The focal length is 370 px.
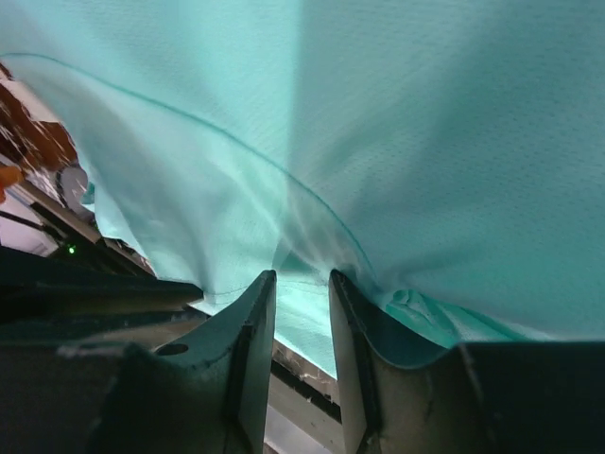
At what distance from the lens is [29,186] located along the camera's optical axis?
1.397ft

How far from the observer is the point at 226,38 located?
10.0 cm

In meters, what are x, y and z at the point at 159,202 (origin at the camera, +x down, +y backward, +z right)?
(-0.014, -0.177, -0.070)

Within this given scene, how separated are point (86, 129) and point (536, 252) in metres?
0.188

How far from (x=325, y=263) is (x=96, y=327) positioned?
0.092 metres

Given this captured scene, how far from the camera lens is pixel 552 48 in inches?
2.49

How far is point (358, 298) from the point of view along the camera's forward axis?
0.112 meters

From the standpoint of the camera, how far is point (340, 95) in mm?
91

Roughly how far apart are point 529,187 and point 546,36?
0.097ft

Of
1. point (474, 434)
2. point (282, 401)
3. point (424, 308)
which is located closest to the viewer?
point (474, 434)

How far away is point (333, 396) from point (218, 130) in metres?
0.221

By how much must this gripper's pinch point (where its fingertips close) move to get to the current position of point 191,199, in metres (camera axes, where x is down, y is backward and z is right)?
(-0.033, -0.012, -0.048)

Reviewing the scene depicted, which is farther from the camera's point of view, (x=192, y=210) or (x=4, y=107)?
(x=4, y=107)

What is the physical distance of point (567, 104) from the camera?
0.220 ft

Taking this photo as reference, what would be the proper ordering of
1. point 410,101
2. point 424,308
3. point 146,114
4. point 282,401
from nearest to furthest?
point 410,101, point 424,308, point 146,114, point 282,401

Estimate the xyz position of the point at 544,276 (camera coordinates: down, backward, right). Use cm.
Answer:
(1.1, -9.0, 5.8)

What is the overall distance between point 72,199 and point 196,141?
0.881 ft

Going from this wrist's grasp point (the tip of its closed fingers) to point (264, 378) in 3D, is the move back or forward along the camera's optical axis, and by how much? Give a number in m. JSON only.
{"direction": "back", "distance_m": 0.044}

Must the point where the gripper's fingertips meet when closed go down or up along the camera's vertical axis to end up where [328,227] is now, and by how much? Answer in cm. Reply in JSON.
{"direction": "up", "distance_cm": 2.1}

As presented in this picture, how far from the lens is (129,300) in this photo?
16.1cm

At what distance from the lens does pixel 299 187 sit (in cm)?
12.1

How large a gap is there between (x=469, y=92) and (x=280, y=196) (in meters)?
0.071

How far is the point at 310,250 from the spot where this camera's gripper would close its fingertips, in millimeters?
15

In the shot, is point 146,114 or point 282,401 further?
point 282,401

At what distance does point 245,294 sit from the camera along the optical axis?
0.117 metres

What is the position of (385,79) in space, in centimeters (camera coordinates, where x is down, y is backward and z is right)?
(-3.4, -8.2, 1.8)

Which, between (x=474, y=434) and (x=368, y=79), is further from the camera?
(x=368, y=79)
